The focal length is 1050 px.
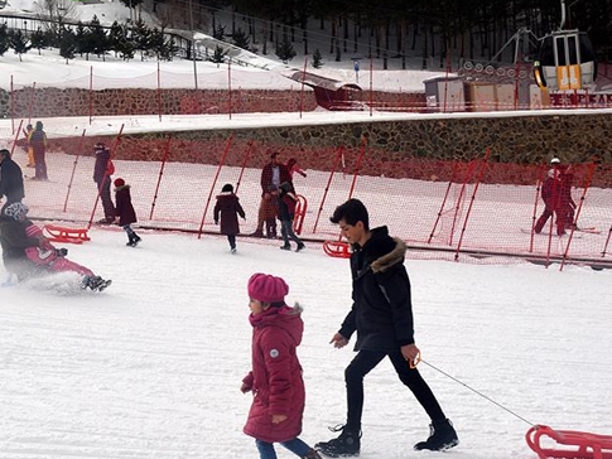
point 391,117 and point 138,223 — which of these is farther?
point 391,117

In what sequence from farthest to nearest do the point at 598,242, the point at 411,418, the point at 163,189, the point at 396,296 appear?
the point at 163,189 > the point at 598,242 > the point at 411,418 > the point at 396,296

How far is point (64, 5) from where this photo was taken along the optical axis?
174 ft

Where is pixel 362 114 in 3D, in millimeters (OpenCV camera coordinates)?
(1839, -3749, 34170)

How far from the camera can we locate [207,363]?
9469 mm

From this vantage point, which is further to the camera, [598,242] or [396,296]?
[598,242]

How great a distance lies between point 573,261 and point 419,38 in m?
47.8

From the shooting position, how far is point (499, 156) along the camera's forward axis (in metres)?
31.8

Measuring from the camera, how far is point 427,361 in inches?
393

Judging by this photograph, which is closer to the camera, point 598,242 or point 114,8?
point 598,242

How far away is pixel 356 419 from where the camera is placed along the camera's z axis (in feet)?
22.6

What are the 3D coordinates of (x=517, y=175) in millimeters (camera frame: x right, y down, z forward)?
(6048, -1532, 30233)

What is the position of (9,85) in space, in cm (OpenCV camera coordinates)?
(-1038, -506, 3635)

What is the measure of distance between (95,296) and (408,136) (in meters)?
20.4

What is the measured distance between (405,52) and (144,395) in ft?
176

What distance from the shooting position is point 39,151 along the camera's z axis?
22.1 m

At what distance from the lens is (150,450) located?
7.00 metres

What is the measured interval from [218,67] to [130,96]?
30.1 feet

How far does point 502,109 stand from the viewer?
119ft

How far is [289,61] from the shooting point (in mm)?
53810

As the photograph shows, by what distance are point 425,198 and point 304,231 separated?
5345 mm

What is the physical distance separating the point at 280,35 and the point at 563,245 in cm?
4188

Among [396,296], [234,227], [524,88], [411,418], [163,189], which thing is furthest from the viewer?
[524,88]
